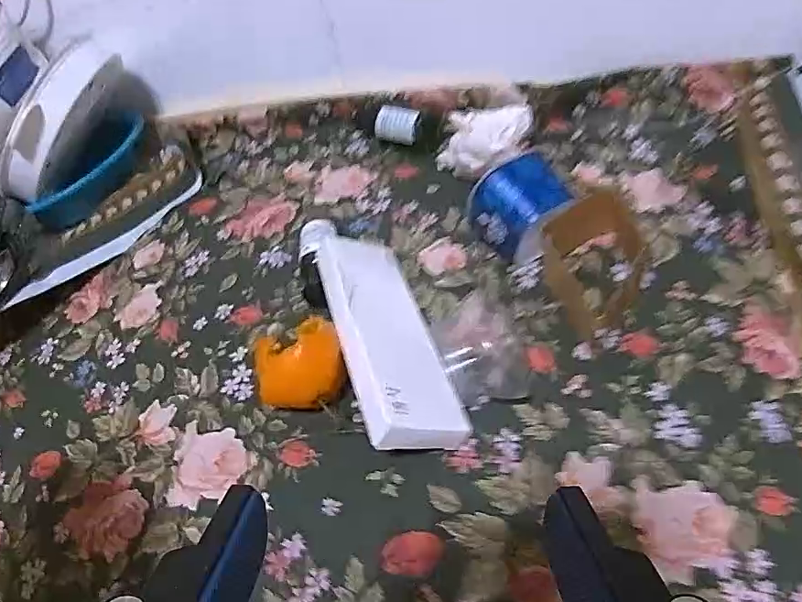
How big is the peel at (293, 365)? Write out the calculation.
Actual size ≈ 5.2 cm
Edge pixels: (253, 370), (344, 359)
Size in the image = √((344 − 253)² + (370 − 359)²) = 92 px
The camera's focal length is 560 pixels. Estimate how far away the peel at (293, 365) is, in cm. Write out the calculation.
Depth = focal length × actual size ÷ size in the image = 560 × 5.2 ÷ 92 = 31.7 cm
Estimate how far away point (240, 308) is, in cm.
38.4
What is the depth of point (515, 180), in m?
0.328
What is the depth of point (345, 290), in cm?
31.9
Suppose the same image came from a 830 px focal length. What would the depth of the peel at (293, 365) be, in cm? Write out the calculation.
Depth = focal length × actual size ÷ size in the image = 830 × 5.2 ÷ 92 = 46.9 cm
